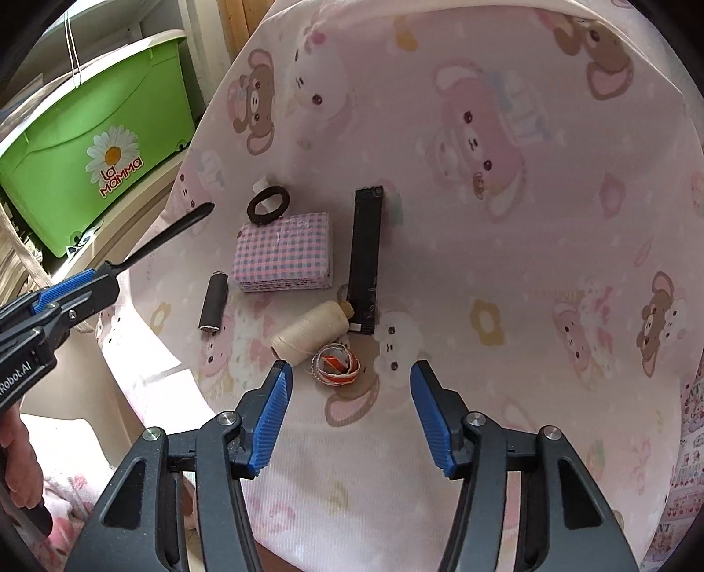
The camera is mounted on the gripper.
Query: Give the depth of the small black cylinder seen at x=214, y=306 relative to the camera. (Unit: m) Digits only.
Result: 0.187
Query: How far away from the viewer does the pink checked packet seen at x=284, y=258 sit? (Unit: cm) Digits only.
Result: 18.2
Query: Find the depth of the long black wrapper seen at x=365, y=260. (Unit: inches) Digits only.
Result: 6.9
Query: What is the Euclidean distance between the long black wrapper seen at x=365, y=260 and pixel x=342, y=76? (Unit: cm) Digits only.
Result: 11.9
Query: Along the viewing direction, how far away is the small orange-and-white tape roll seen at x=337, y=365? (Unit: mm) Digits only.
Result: 153
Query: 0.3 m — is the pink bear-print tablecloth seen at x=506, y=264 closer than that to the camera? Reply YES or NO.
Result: YES
